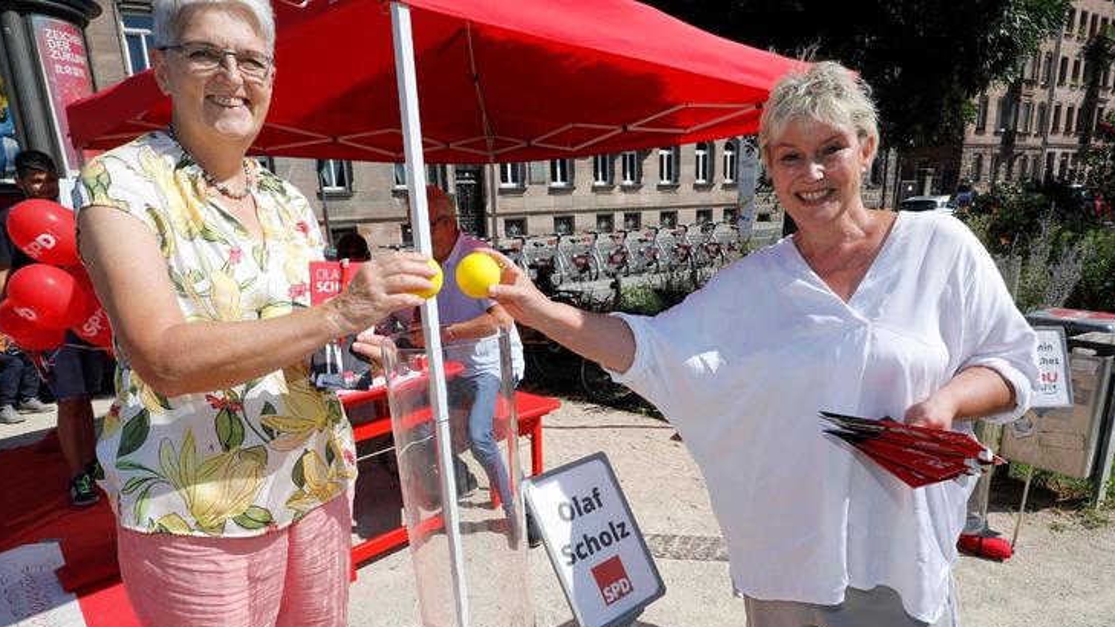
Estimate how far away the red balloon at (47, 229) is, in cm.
236.9
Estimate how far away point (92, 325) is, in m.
2.438
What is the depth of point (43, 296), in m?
2.271
